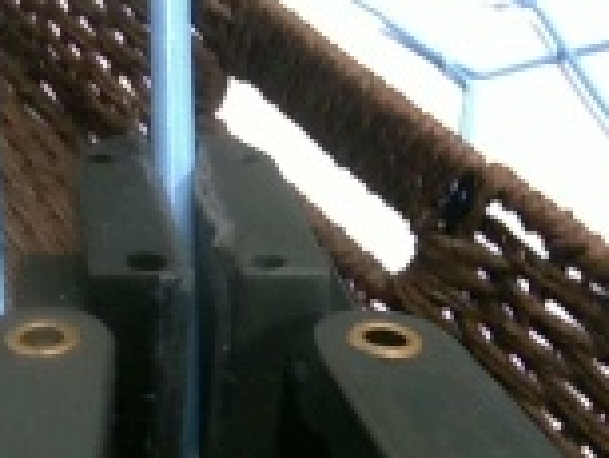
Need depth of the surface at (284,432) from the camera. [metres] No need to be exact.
0.09 metres
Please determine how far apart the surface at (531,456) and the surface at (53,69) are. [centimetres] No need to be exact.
29 centimetres
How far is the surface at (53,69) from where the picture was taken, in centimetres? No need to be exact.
32 centimetres
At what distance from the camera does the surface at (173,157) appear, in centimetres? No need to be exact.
11 centimetres
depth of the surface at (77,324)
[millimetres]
79 millimetres
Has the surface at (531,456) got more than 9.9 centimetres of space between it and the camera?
no
